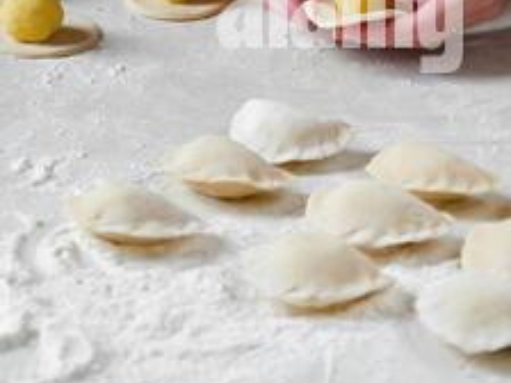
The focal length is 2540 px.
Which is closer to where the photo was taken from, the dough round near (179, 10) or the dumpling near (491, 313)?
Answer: the dumpling
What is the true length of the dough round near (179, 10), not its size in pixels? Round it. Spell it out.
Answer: seven centimetres
